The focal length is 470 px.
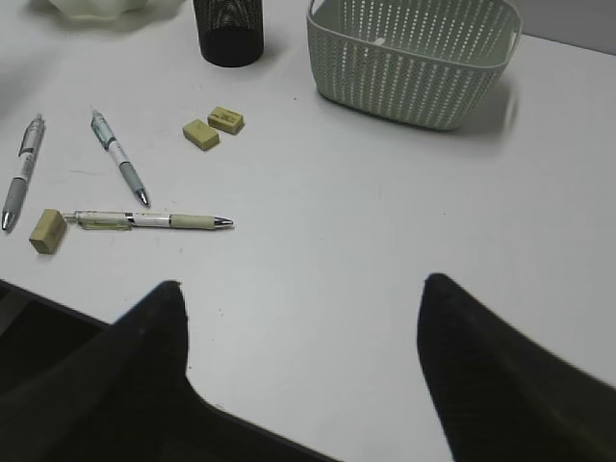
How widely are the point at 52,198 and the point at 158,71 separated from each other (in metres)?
0.204

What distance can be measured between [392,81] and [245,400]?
32.3 centimetres

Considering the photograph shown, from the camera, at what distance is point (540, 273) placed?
1.325 feet

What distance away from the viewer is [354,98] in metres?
0.510

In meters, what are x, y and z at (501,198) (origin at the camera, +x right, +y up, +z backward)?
(0.184, 0.014, -0.455)

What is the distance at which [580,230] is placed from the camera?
0.435 m

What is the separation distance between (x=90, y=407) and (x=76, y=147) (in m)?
0.461

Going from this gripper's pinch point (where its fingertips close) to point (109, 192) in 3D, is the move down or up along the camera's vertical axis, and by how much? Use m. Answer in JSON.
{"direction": "up", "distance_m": 0.045}

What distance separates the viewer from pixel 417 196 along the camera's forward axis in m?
0.452

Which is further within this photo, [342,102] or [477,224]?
[342,102]

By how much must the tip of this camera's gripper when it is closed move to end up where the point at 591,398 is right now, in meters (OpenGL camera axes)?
(0.042, -0.002, 0.052)

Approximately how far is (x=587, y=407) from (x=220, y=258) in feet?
1.161

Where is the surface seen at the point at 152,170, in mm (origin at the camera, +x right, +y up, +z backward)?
(-153, 41, -460)

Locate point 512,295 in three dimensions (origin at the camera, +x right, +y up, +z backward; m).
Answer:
(0.166, -0.068, -0.389)

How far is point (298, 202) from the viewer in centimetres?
44.2

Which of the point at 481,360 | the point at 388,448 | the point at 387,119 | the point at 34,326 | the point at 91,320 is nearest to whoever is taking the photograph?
the point at 481,360

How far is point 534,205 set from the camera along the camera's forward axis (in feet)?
1.480

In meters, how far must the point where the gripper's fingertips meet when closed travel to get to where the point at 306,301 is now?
0.262

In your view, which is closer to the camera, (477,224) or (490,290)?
(490,290)

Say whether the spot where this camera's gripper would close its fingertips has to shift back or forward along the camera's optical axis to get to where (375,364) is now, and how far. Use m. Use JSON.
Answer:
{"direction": "forward", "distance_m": 0.229}

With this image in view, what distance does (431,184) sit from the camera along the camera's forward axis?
18.25 inches

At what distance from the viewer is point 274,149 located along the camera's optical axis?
48.4 centimetres

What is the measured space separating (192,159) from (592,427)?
445 millimetres

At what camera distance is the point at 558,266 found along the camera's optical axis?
40.9 cm

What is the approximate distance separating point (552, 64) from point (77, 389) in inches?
25.96

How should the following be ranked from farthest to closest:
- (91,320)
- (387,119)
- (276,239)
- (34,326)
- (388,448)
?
(34,326) → (387,119) → (276,239) → (91,320) → (388,448)

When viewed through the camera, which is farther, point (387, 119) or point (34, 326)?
point (34, 326)
